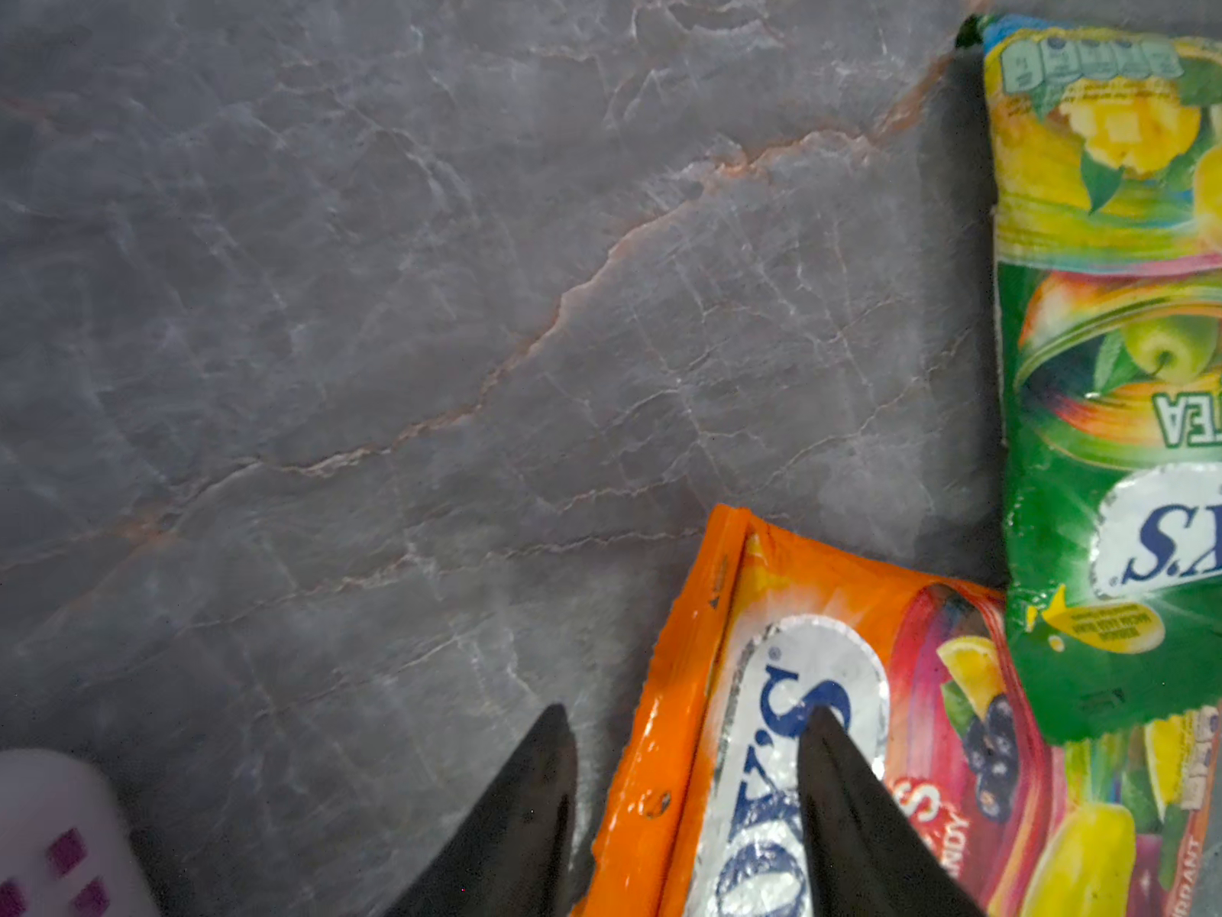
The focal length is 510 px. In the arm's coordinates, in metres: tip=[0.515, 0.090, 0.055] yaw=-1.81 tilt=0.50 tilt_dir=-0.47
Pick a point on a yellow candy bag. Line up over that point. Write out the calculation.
Yellow candy bag: pixel (1063, 832)
Going straight down, the gripper lands at: (672, 694)
Error right in the image: about 0.090 m
Error up in the image: about -0.031 m
Image right, in the arm's axes = (cos(yaw), sin(yaw)) = (cos(-1.81), sin(-1.81)) = (-0.237, -0.972)
Image up, in the arm's axes = (-sin(yaw), cos(yaw)) = (0.972, -0.237)
Move = error right * image right + error up * image up = 0.090 * (-0.237, -0.972) + (-0.031) * (0.972, -0.237) = (-0.051, -0.080) m
New position = tip + move = (0.515, 0.090) + (-0.051, -0.080) = (0.464, 0.010) m
Distance to move = sqrt((-0.051)^2 + (-0.080)^2) = 0.095 m
Lined up already (within 0.02 m)? 0.095 >= 0.02, so no
